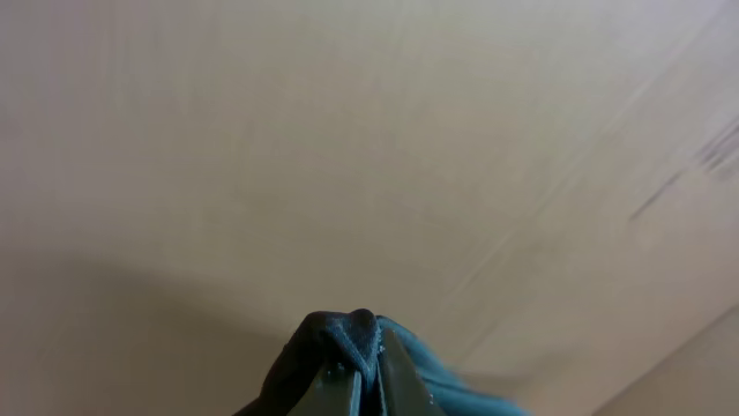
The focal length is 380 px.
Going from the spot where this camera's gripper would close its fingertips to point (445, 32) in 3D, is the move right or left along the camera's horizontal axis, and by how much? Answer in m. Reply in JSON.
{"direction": "right", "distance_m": 0.056}

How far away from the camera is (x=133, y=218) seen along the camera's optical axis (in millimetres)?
289

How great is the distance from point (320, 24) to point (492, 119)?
170 millimetres

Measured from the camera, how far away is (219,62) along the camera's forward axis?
248 millimetres

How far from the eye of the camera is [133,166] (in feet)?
0.88

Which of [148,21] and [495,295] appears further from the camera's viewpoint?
[495,295]

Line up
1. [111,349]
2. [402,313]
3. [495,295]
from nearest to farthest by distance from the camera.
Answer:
1. [111,349]
2. [402,313]
3. [495,295]

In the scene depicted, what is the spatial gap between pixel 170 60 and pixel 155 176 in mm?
87

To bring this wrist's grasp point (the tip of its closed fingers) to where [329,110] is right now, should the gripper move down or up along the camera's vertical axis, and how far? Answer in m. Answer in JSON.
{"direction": "up", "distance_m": 0.110}

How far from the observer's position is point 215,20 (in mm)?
233

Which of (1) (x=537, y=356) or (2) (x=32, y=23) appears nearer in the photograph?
(2) (x=32, y=23)

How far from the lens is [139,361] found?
0.37 m

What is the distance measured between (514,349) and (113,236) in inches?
21.60

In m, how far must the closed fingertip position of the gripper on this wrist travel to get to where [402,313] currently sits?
0.37

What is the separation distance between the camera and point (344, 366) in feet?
0.23

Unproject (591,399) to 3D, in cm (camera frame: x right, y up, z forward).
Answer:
(48.4, -41.6, 81.4)

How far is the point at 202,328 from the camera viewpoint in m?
0.37

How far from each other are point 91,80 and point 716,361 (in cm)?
116.7

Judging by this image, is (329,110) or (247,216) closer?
(329,110)

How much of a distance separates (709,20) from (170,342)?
1.949 ft

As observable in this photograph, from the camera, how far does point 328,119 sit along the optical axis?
0.29 metres

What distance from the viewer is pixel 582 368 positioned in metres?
0.70

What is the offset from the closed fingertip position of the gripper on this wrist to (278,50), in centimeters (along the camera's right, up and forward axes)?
(-6.2, 14.1, 15.8)

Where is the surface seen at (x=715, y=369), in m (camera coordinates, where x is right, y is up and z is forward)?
(0.749, -0.348, 0.810)

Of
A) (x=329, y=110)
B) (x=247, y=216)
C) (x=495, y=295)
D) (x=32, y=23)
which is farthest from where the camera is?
(x=495, y=295)

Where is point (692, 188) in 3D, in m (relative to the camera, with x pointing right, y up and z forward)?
(0.416, 0.026, 0.480)

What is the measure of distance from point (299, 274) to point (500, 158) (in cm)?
22.4
